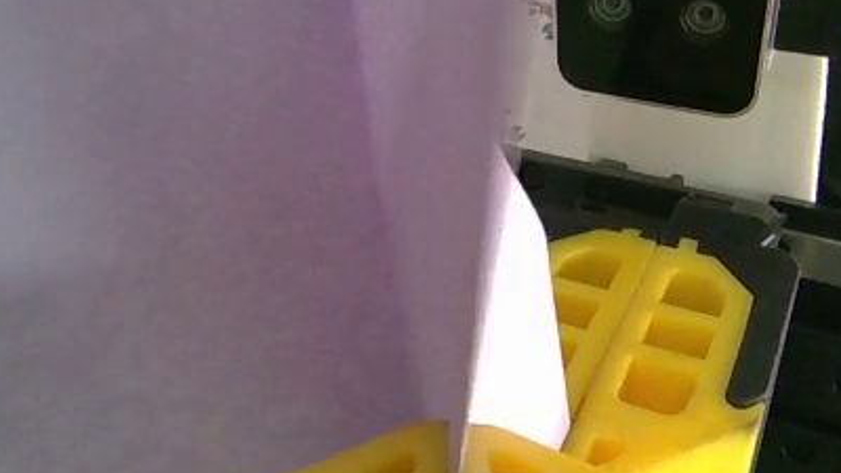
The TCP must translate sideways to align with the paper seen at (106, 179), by 7.7 cm left.
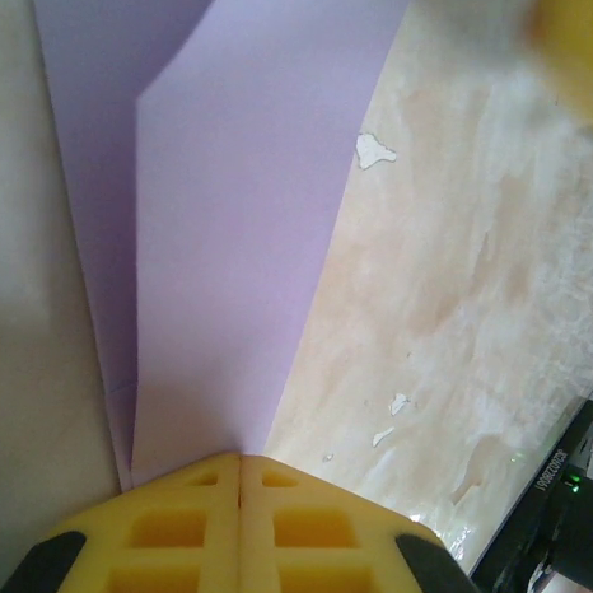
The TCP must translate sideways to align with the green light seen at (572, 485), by 20.5 cm right.
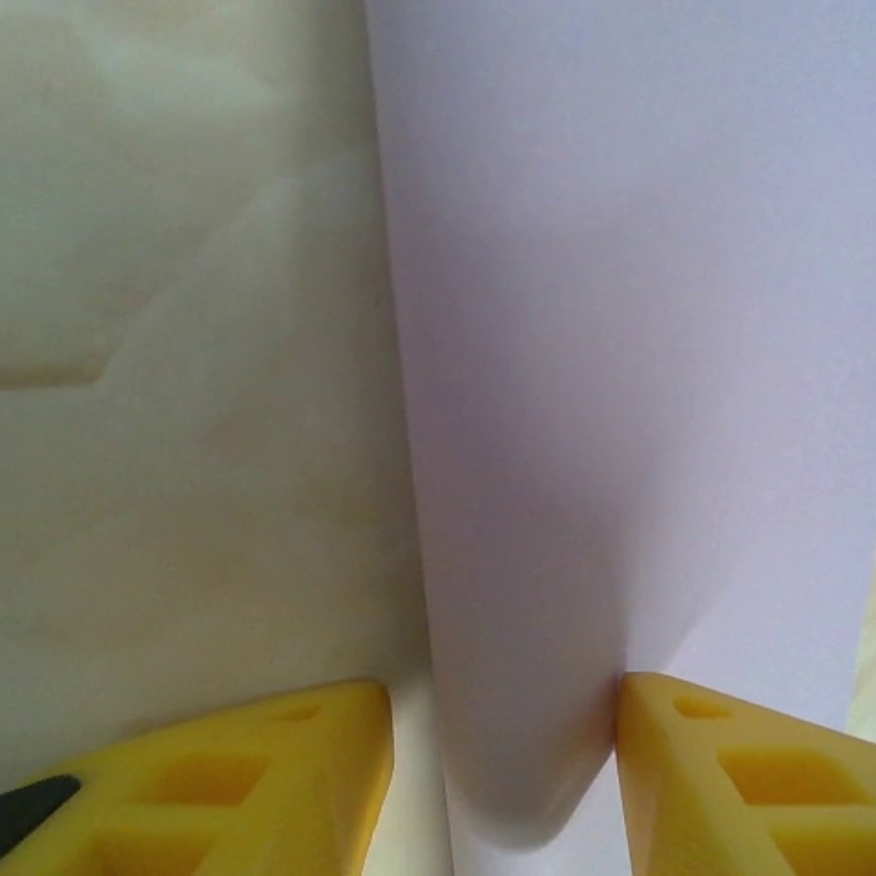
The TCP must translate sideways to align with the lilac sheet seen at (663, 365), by 2.1 cm right.
